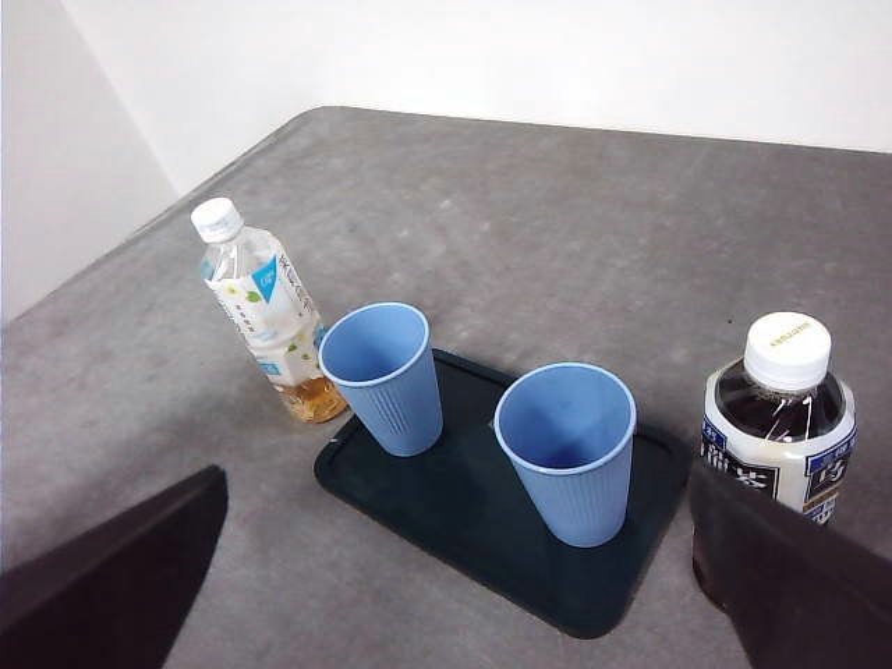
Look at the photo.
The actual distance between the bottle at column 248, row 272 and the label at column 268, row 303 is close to 3 cm.
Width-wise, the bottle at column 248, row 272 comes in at 6 cm.
